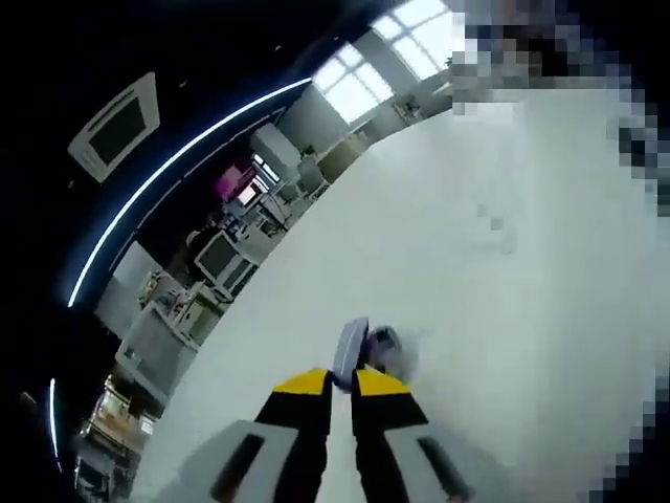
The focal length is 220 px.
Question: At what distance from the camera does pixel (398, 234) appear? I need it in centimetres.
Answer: 27.0

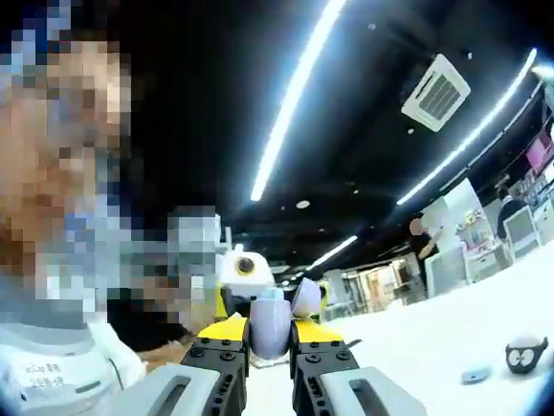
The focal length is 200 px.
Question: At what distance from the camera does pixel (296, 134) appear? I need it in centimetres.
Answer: 228.1

